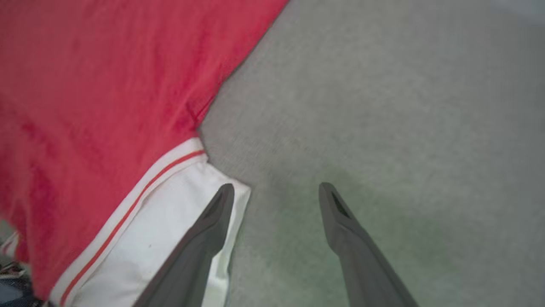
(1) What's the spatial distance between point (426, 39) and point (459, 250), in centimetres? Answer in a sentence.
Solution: Taking depth into account, point (426, 39) and point (459, 250) are 19.4cm apart.
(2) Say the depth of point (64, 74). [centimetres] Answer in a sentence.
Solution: From the look of it, point (64, 74) is 21.2cm from the camera.
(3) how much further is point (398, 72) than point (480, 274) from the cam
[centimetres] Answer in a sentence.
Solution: Measured from the camera, point (398, 72) sits behind point (480, 274) by 5.0cm.
